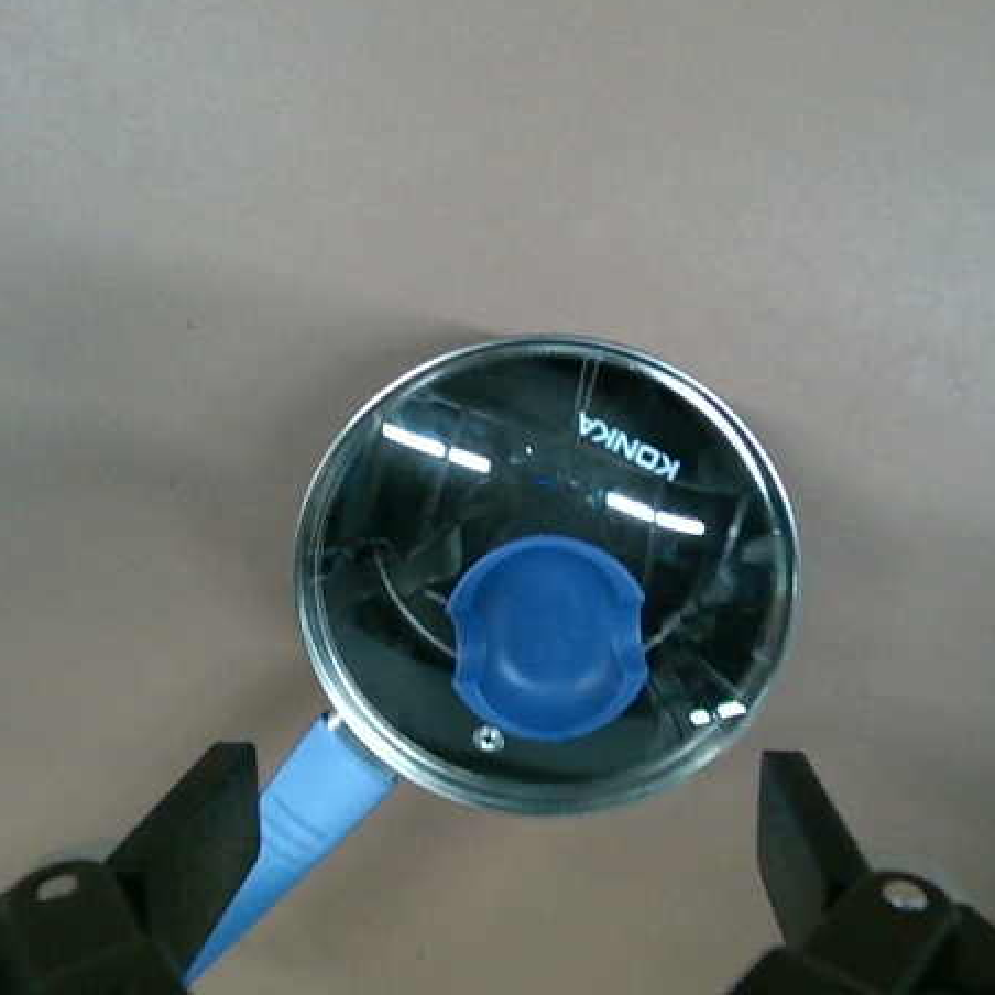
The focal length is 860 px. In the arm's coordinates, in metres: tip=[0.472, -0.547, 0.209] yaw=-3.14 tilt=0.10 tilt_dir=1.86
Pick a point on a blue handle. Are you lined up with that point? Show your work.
Blue handle: pixel (324, 786)
Spot straight below the gripper: (519, 638)
Offset right in the picture ≈ -0.073 m
Offset up in the picture ≈ -0.074 m
Picture right, in the arm's axes = (cos(yaw), sin(yaw)) = (cos(-3.14), sin(-3.14)) = (-1.000, -0.002)
Picture up, in the arm's axes = (-sin(yaw), cos(yaw)) = (0.002, -1.000)
Move = offset right · picture right + offset up · picture up = -0.073 · (-1.000, -0.002) + (-0.074) · (0.002, -1.000) = (0.073, 0.074) m
New position = tip + move = (0.472, -0.547) + (0.073, 0.074) = (0.545, -0.473) m
Distance to move = √(0.073² + 0.074²) = 0.104 m
Lined up (within 0.02 m)? 0.104 ≥ 0.02, so no
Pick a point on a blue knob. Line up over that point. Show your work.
Blue knob: pixel (544, 610)
Spot straight below the gripper: (519, 638)
Offset right in the picture ≈ 0.008 m
Offset up in the picture ≈ 0.008 m
Picture right, in the arm's axes = (cos(yaw), sin(yaw)) = (cos(-3.14), sin(-3.14)) = (-1.000, -0.002)
Picture up, in the arm's axes = (-sin(yaw), cos(yaw)) = (0.002, -1.000)
Move = offset right · picture right + offset up · picture up = 0.008 · (-1.000, -0.002) + 0.008 · (0.002, -1.000) = (-0.008, -0.008) m
New position = tip + move = (0.472, -0.547) + (-0.008, -0.008) = (0.464, -0.555) m
Distance to move = √((-0.008)² + (-0.008)²) = 0.011 m
Lined up already (within 0.02 m)? 0.011 < 0.02, so yes
